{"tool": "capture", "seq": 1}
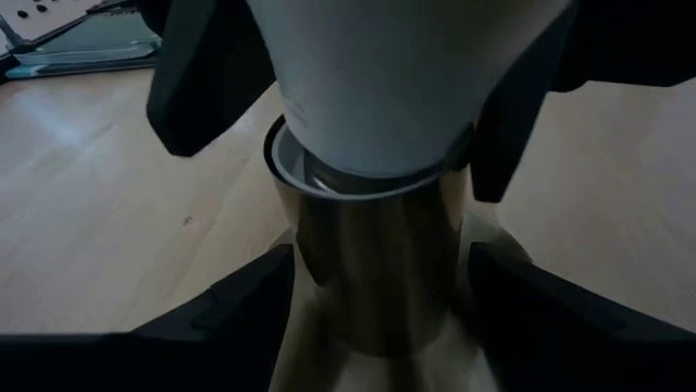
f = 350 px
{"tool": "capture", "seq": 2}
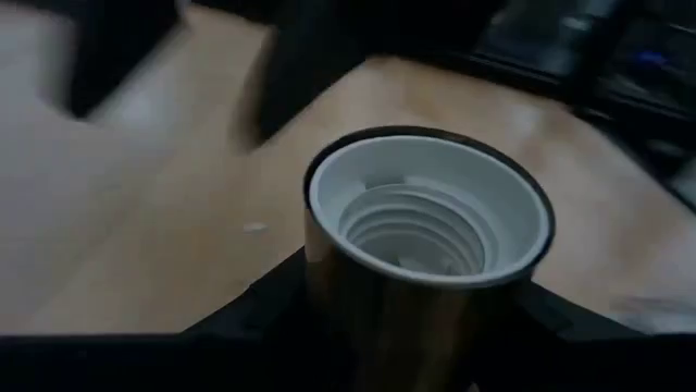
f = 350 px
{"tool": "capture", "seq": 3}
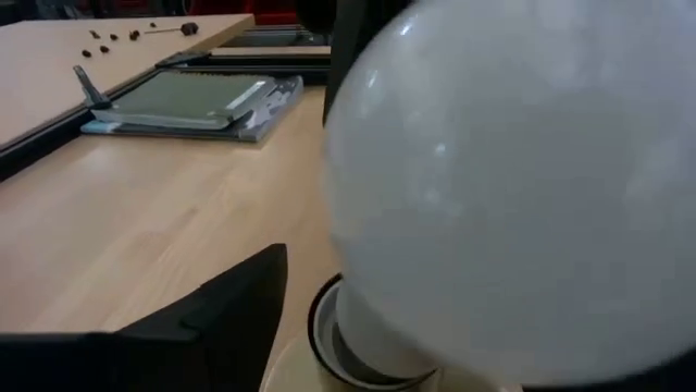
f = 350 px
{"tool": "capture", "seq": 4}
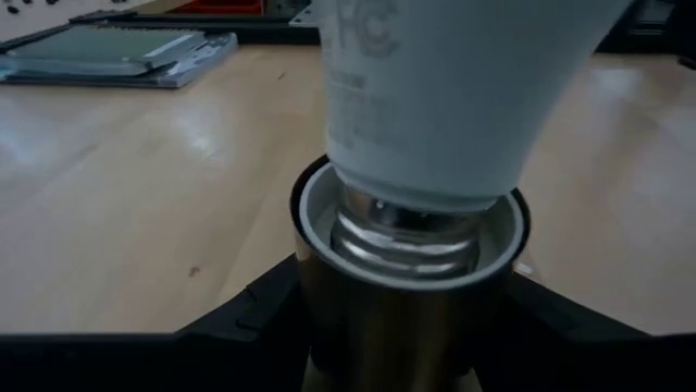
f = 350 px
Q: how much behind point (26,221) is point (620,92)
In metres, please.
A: approx. 0.131 metres
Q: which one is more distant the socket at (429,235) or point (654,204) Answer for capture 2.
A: point (654,204)
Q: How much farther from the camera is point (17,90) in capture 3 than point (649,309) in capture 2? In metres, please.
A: 0.349 metres
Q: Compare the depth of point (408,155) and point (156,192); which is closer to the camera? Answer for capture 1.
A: point (408,155)
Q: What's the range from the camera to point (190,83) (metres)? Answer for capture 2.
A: approx. 0.245 metres
